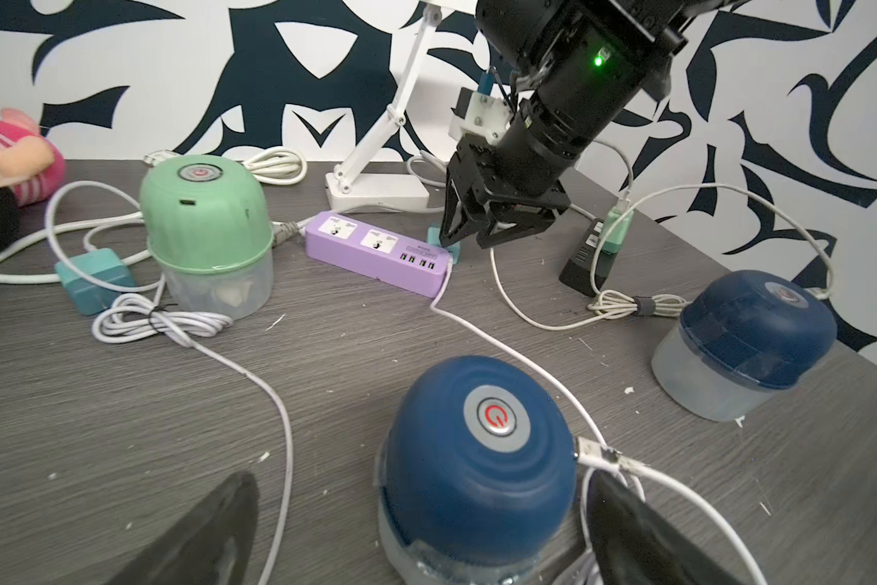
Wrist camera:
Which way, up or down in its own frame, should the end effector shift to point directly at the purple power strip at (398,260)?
Move down.
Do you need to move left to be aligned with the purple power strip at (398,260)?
Yes.
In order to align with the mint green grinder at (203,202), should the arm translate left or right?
I'm going with left.
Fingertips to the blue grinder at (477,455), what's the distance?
51 millimetres away.
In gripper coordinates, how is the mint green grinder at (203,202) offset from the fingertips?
You'd move 144 millimetres left, 35 millimetres up and 178 millimetres forward.
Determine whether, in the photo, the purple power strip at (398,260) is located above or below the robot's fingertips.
In the photo, the purple power strip at (398,260) is above the robot's fingertips.
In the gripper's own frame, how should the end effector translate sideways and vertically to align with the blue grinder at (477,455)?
In the gripper's own frame, pointing the fingers straight at the blue grinder at (477,455) calls for a shift of 26 millimetres right and 28 millimetres down.
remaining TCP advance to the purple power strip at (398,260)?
Something like 278 millimetres.
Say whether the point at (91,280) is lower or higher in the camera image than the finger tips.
In the camera image, the point at (91,280) appears higher than the finger tips.
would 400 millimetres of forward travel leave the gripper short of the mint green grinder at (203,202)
No.
